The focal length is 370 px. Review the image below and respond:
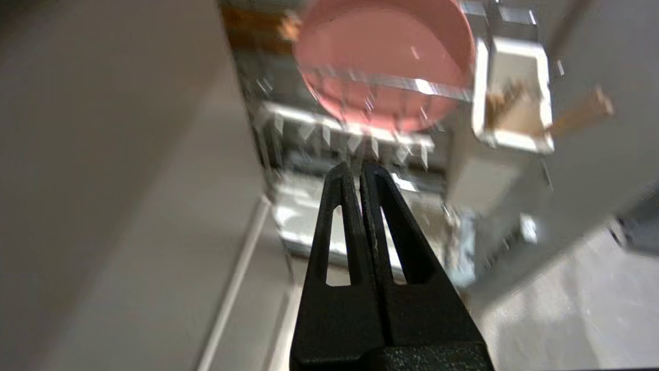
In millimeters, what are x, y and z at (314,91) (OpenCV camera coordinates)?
(-19, -120, 478)

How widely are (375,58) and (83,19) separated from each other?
0.329 metres

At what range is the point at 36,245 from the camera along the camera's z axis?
0.179 m

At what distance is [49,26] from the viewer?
0.162 metres

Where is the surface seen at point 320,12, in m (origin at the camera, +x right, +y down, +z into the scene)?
(-0.010, -0.190, 0.408)

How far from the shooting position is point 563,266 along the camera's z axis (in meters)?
0.860

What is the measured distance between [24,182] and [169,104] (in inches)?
4.30

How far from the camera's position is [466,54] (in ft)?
1.296

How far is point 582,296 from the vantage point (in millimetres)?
821

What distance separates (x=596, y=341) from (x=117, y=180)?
0.943m

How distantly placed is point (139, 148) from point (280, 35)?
11.82 inches

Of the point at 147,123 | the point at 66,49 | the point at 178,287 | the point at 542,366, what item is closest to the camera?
the point at 66,49

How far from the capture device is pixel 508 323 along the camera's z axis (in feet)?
2.602

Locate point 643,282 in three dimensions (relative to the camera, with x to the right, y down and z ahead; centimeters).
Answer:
(72.0, 22.3, 84.2)

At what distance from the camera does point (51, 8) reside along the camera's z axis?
0.161m

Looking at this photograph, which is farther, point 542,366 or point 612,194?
point 542,366

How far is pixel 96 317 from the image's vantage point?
9.09 inches

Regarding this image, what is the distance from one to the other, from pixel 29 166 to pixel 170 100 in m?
0.106

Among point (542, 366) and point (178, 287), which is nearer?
point (178, 287)

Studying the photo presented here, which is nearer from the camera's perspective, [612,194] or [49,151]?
[49,151]

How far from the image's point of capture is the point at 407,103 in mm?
467

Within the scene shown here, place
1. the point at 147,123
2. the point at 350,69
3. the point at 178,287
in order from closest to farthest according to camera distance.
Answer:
the point at 147,123 < the point at 178,287 < the point at 350,69

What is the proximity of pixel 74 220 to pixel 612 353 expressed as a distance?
3.196 ft
